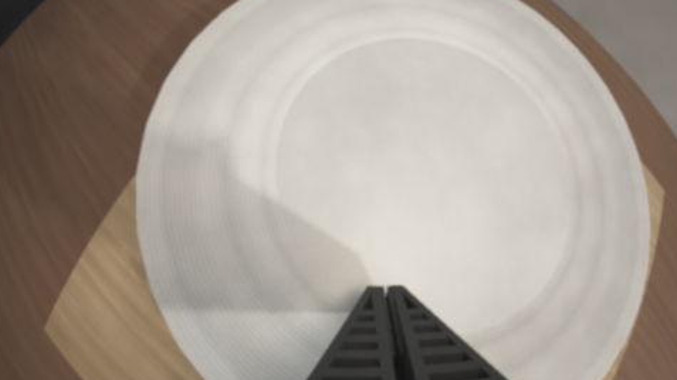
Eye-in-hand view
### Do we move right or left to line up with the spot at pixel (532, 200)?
right

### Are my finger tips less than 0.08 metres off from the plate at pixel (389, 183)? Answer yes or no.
yes

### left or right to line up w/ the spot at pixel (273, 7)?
left

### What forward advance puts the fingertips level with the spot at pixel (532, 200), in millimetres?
32

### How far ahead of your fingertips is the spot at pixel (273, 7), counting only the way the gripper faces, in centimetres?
5.3

